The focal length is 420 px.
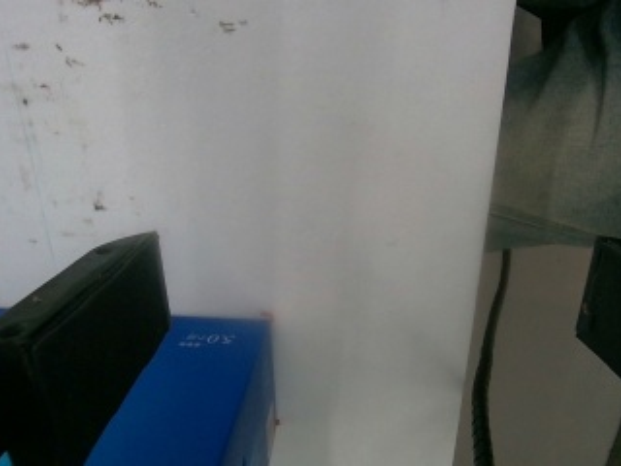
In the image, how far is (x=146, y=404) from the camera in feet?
0.730

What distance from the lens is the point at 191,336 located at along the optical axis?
28.0 centimetres

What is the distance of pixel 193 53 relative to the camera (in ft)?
0.813

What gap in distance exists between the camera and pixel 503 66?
0.234 meters

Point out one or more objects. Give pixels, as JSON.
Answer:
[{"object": "cable", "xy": [490, 360]}]

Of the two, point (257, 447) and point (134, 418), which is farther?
point (257, 447)

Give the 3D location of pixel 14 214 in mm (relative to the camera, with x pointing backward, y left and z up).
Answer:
(-292, 199, 12)

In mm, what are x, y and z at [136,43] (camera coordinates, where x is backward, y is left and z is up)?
(-249, 101, 110)

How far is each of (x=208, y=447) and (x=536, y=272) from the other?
944mm

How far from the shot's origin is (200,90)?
0.834ft

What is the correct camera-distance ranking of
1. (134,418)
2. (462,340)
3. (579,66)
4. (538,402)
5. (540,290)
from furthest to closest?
(538,402)
(540,290)
(579,66)
(462,340)
(134,418)

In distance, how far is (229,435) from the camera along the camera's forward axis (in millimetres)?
204

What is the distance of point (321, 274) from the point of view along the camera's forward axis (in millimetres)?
285

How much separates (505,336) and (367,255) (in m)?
0.882

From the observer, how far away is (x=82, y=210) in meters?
0.286

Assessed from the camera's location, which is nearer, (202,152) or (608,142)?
(202,152)

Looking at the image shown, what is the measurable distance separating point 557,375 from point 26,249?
1148mm

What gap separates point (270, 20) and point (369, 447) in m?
0.311
